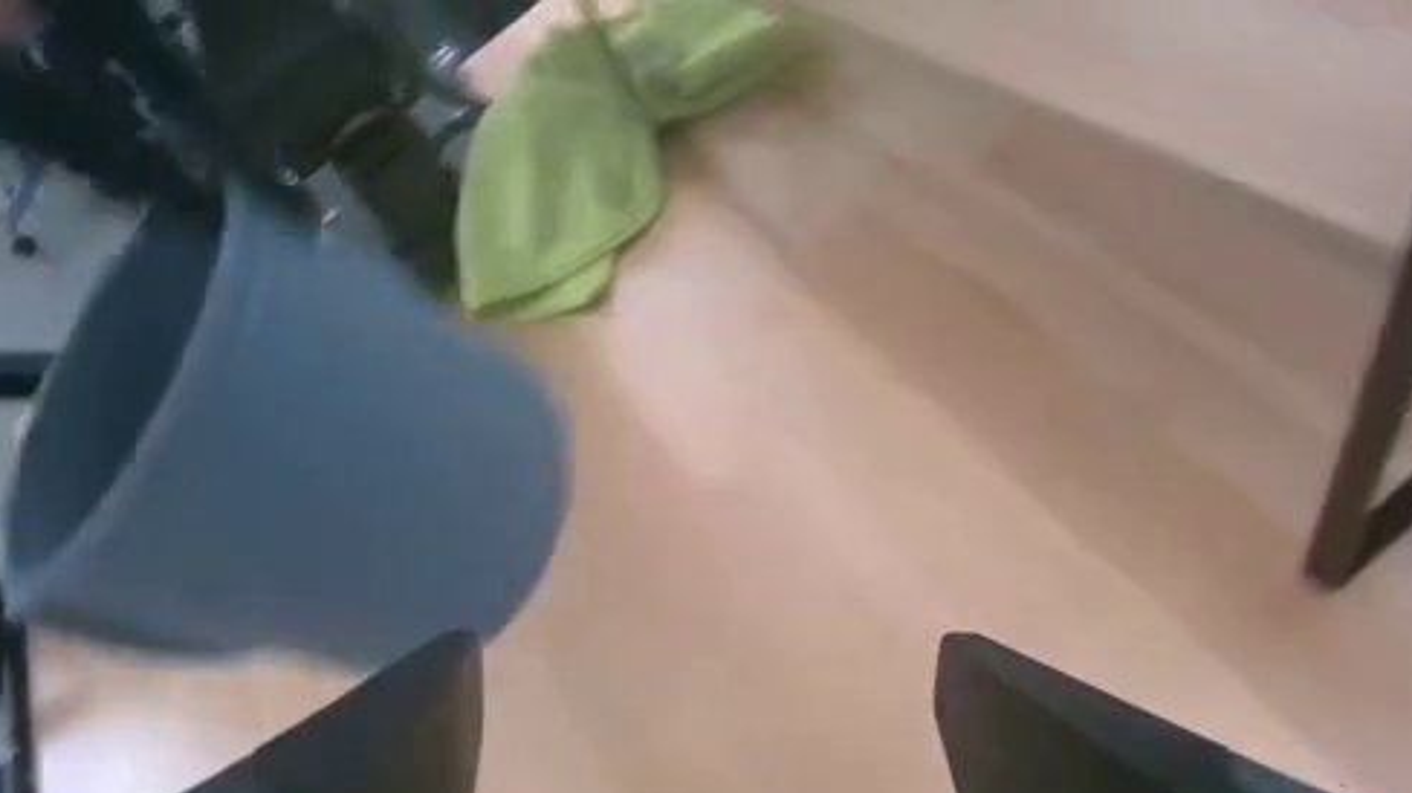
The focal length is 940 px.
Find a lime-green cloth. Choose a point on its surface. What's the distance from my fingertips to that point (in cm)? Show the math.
Where the fingertips would meet: pixel (733, 677), depth ≈ 10.9 cm
Lime-green cloth: pixel (565, 175), depth ≈ 49.6 cm
Forward = object depth − fingertip depth = 49.6 − 10.9 = 38.7 cm
Right of the fingertips ≈ -5.1 cm
Down from the fingertips ≈ -20.0 cm
Distance = √(forward² + right² + down²) = √(38.7² + (-5.1)² + (-20.0)²) = 43.9 cm
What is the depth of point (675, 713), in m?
0.359
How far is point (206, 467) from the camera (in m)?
0.151
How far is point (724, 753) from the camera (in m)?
0.343
